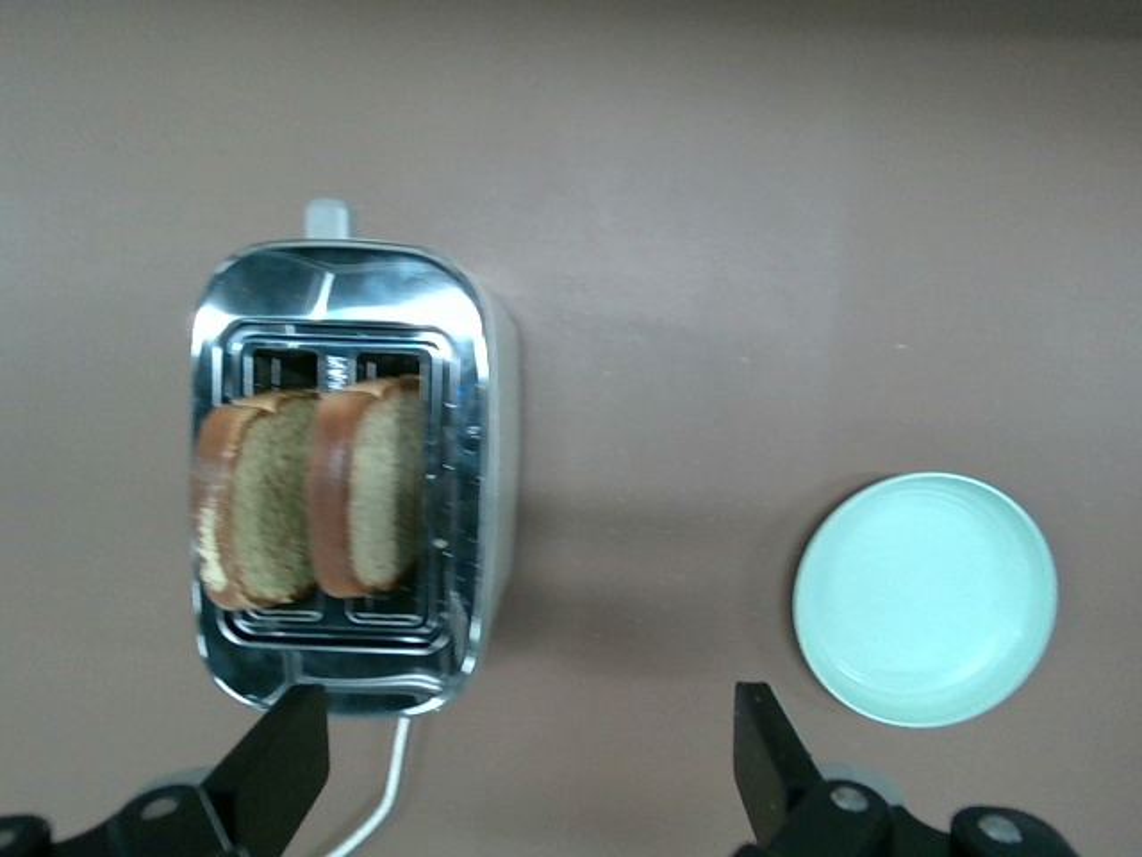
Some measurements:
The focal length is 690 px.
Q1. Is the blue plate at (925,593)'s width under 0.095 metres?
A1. No

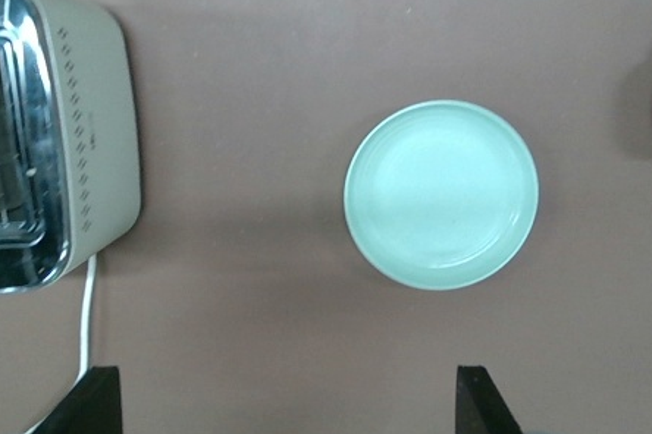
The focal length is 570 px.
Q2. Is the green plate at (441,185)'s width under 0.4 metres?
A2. Yes

